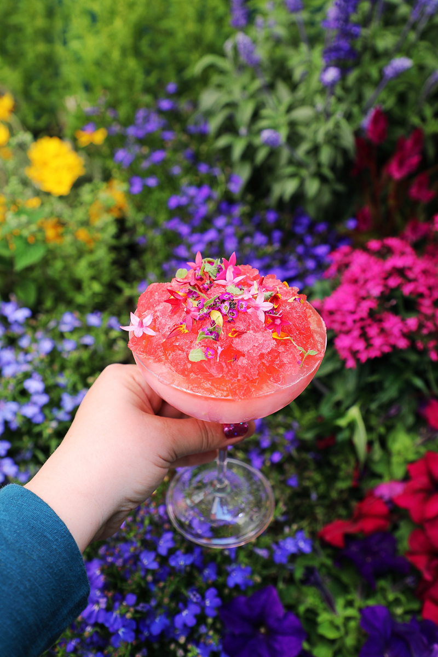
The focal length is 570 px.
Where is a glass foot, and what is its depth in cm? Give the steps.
Location: (220, 505)
Edge pixels: (166, 502), (272, 505)
Span in the image = √((272 − 166)² + (505 − 502)²) = 106 px
True span ≈ 6.7 cm
Depth = focal length × true span ÷ span in the image = 570 × 6.7 ÷ 106 = 36.0 cm
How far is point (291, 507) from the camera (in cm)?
37.6
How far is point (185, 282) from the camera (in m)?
0.249
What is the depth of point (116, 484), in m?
0.255
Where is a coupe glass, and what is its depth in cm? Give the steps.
Location: (226, 480)
Edge pixels: (201, 544), (305, 301)
Span in the image = √((305 − 201)² + (544 − 301)²) = 264 px
True span ≈ 16.0 cm
Depth = focal length × true span ÷ span in the image = 570 × 16.0 ÷ 264 = 34.5 cm
